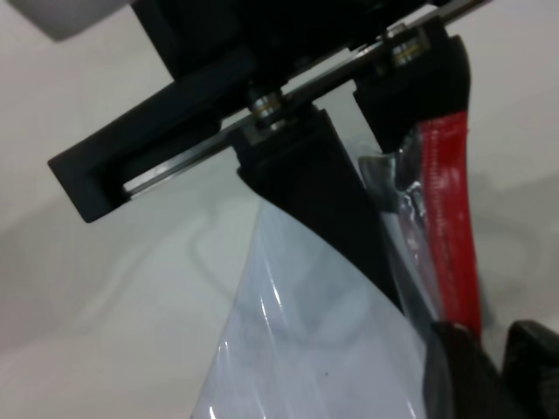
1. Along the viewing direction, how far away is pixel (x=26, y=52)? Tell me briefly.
From where the picture was taken, pixel (x=26, y=52) is about 52.4 centimeters away.
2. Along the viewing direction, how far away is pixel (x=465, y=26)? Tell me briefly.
From where the picture was taken, pixel (x=465, y=26) is about 31.9 centimeters away.
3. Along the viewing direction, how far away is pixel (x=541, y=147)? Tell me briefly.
From where the picture was taken, pixel (x=541, y=147) is about 27.0 centimeters away.
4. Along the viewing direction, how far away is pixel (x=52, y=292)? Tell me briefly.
From where the picture was taken, pixel (x=52, y=292) is about 37.5 centimeters away.
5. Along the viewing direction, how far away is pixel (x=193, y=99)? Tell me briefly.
From where the picture was taken, pixel (x=193, y=99) is about 13.8 centimeters away.
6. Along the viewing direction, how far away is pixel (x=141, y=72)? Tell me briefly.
From where the picture was taken, pixel (x=141, y=72) is about 43.3 centimeters away.
